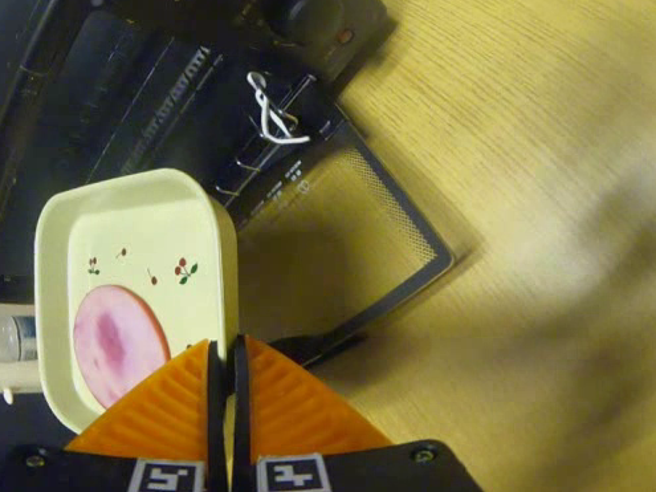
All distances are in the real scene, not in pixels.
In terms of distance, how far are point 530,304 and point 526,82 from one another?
12.5 centimetres

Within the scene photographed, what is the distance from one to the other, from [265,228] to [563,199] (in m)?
0.168

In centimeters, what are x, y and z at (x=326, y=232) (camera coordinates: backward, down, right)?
(-22.2, -0.8, -0.1)

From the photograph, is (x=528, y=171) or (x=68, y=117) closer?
(x=528, y=171)

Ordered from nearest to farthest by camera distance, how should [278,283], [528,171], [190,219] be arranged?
[190,219]
[528,171]
[278,283]

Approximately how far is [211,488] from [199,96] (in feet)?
0.910

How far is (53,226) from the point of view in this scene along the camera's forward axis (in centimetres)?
18.7

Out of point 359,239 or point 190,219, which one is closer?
point 190,219

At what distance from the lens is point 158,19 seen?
0.472 ft

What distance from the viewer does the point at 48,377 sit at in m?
0.179

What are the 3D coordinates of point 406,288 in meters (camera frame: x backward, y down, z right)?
(-0.186, 0.022, 0.035)

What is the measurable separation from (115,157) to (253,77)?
169mm

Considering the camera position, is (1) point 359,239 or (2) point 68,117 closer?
(1) point 359,239

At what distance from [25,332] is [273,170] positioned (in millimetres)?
351

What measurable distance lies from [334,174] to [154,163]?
173mm

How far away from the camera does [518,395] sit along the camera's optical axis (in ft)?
0.646

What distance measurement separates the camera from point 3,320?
34.6 cm

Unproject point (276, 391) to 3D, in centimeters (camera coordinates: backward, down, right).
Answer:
(-11.6, 4.8, -1.2)

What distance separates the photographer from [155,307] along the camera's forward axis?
0.168 m

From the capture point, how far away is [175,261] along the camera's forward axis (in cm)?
16.3

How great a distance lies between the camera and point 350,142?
212mm

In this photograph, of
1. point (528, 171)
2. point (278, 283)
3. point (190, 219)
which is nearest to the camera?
point (190, 219)

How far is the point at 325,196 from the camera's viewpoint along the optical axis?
0.726 ft
